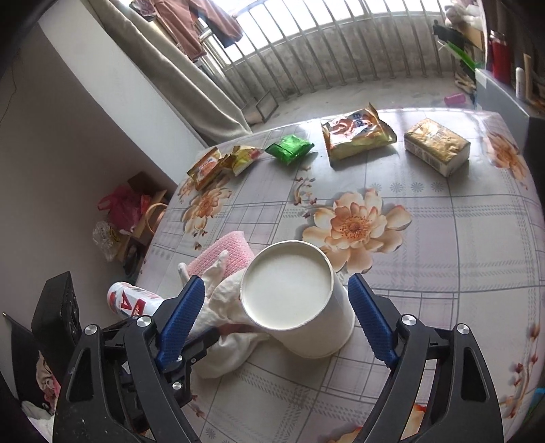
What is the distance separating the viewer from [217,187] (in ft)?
1.325

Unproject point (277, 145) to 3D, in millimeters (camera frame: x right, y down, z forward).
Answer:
(-2, -130, 332)

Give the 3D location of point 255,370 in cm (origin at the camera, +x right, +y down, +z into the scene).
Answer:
(-2.3, 14.5, 17.0)

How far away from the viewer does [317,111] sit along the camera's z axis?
133.2 centimetres

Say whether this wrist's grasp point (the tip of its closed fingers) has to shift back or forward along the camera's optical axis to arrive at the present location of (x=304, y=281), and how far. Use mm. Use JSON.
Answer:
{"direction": "back", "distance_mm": 21}

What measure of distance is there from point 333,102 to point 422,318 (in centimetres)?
156.3

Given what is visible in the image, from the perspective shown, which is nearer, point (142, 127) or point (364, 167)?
point (364, 167)

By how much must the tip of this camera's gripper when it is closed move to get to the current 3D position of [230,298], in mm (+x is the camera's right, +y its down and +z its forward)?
(-44, 30, 47)

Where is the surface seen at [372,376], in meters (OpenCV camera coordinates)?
(0.075, 0.122, 0.122)

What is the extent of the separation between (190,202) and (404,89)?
152.1 cm

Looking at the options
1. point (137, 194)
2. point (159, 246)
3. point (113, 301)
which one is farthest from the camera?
point (137, 194)

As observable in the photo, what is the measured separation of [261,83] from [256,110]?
54.7 centimetres

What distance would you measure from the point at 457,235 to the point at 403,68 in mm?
1814

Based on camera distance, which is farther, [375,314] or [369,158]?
[369,158]

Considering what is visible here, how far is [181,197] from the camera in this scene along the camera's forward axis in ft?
1.561

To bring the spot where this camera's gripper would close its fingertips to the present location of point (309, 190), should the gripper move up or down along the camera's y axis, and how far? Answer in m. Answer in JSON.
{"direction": "up", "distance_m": 0.081}

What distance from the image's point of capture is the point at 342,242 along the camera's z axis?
20.7 centimetres

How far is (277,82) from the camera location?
5.510 ft

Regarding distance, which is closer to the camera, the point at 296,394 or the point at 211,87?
the point at 296,394

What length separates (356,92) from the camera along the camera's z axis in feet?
4.225

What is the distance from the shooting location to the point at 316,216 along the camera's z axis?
24.2 cm

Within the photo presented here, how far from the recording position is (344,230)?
0.214 m

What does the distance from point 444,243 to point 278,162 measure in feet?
0.916

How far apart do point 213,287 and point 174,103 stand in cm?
115.1

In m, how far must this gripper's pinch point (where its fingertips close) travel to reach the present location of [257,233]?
0.151

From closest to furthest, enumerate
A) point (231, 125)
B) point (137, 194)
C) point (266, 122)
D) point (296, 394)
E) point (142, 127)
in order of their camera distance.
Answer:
1. point (296, 394)
2. point (142, 127)
3. point (137, 194)
4. point (231, 125)
5. point (266, 122)

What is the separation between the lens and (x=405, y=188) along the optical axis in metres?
0.200
